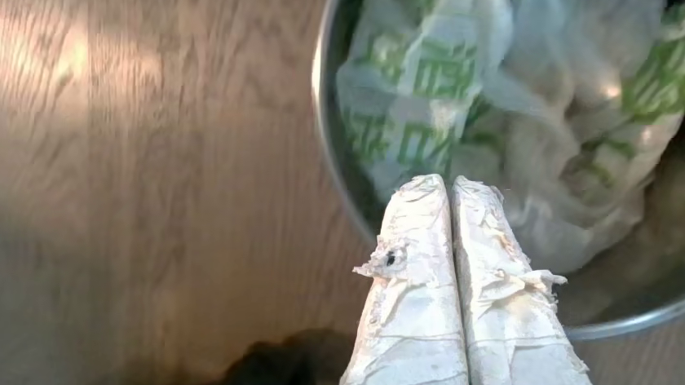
What's the distance to the point at (283, 29) from the camera position? Answer: 53.3 cm
What's the distance to the point at (270, 214) from the camera position? Answer: 57.2 cm
What's the distance to the point at (333, 228) from the camera position? Answer: 55.5 cm
What's the distance to the point at (434, 42) from the camera position? Answer: 21.6 cm
